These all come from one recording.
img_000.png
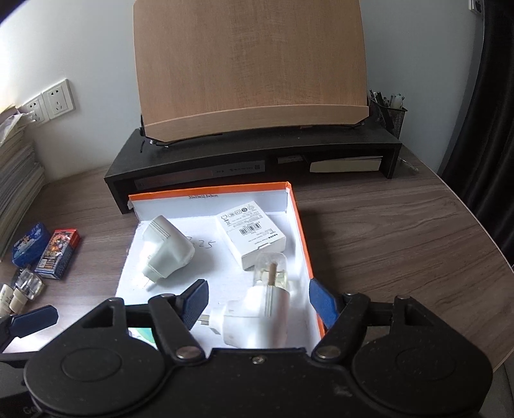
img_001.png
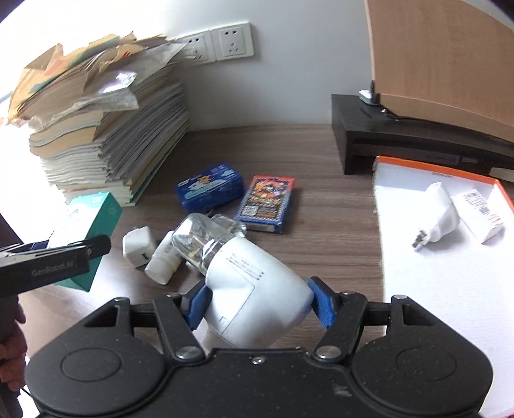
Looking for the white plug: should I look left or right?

right

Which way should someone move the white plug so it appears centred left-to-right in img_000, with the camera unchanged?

right

